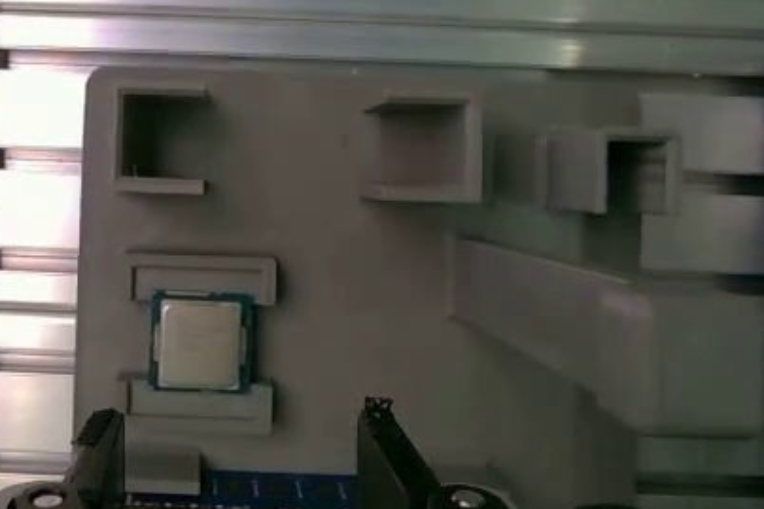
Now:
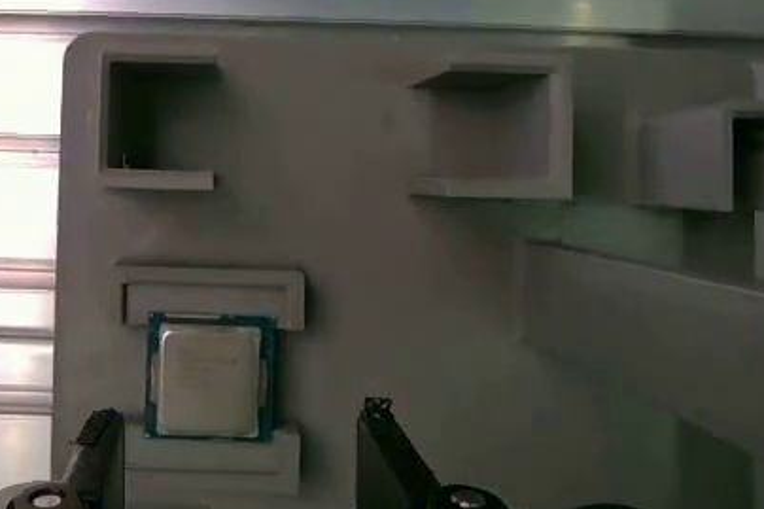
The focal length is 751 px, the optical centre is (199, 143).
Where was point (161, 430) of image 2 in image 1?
[162, 383]
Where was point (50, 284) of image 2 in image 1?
[73, 268]
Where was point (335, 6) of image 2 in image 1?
[305, 45]
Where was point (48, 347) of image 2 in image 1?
[72, 318]
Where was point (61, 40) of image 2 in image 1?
[84, 71]
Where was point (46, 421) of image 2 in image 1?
[70, 379]
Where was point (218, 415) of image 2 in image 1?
[207, 372]
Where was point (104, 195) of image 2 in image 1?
[118, 198]
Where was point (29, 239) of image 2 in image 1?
[57, 231]
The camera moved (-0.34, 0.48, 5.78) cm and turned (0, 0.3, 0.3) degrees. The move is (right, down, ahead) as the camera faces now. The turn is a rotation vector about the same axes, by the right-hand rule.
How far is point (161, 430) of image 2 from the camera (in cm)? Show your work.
Match in image 1: (162, 383)
Lens distortion: small
Corrected for the turn = (162, 383) rotated by (0, -0.3, -0.3) degrees = (159, 383)
Disparity in y = 383 - 430 = -47 px
Pixels from centre = 383 - 143 = 240 px
Depth = (focal length * move down - pixels from centre * move ahead) / disparity = (751 * 0.48 - 240 * 5.78) / (-47) = (360.48 - 1387.2) / (-47) = -1026.72 / (-47) = 21.8 cm
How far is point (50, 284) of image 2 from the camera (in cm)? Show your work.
Match in image 1: (73, 268)
Lens distortion: small
Corrected for the turn = (73, 268) rotated by (0, -0.3, -0.3) degrees = (70, 269)
Disparity in x = 70 - 50 = 20 px
Pixels from centre = 70 - 199 = -129 px
Depth = (focal length * move right - pixels from centre * move ahead) / disparity = (751 * (-0.34) - (-129) * 5.78) / 20 = (-255.34 - (-745.62)) / 20 = 490.28 / 20 = 24.5 cm
